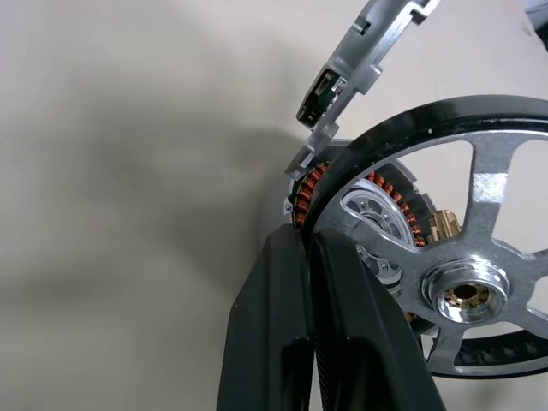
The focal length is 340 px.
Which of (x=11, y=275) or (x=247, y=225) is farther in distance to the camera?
(x=247, y=225)

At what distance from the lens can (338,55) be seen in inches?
3.24

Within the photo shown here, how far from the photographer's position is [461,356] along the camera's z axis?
11.0 cm

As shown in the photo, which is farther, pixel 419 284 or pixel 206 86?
pixel 206 86

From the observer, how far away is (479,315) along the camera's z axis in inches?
3.56

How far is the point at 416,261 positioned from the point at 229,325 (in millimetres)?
53

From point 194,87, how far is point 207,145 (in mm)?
31

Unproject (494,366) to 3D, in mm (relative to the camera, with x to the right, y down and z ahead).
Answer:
(71, 52, 108)

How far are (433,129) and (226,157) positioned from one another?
10.0 cm

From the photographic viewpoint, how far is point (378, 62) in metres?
0.079

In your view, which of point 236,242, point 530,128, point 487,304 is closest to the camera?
point 530,128

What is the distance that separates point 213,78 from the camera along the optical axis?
16.6cm

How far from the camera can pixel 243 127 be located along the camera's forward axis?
16.5 cm

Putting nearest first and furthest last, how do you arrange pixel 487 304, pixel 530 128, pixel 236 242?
pixel 530 128, pixel 487 304, pixel 236 242

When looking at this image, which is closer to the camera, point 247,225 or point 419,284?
point 419,284

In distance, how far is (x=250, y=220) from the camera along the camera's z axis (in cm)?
14.7

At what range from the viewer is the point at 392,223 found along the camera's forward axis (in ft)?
0.375

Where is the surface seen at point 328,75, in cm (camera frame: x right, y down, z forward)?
(1.3, -3.3, 8.4)

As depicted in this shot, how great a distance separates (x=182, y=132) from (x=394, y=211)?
93 mm

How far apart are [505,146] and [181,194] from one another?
108 mm

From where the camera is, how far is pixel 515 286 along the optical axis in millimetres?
86

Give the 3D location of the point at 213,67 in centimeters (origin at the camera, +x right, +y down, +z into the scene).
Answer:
(-3.2, -7.1, 16.8)
